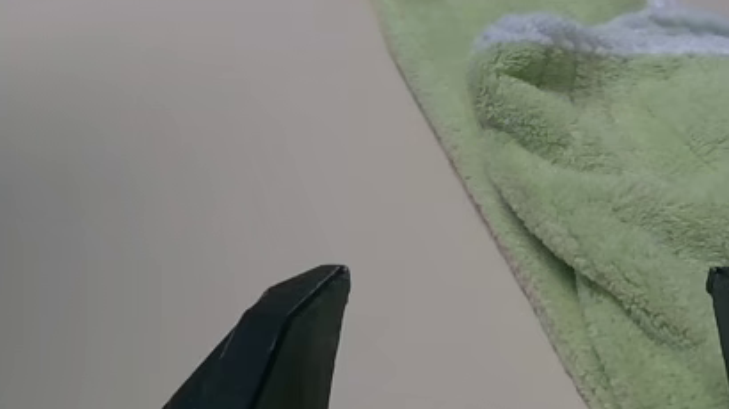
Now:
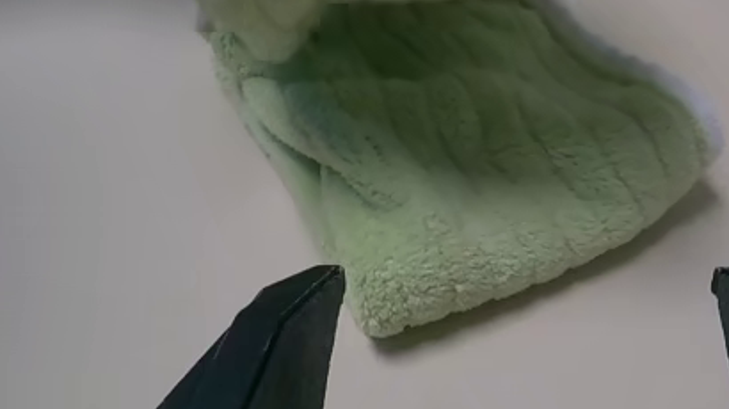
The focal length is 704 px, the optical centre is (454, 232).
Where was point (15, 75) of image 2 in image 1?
[115, 72]
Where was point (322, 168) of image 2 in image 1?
moved
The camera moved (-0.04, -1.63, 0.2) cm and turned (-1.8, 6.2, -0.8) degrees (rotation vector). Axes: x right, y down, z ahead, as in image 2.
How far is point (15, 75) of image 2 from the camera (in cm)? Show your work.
Same point in image 1: (115, 72)
Lens distortion: too large to triangulate
Estimated depth ≈ 25.8 cm
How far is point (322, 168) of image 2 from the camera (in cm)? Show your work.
Same point in image 1: it moved, so can't triangulate
Estimated depth ≈ 22.5 cm
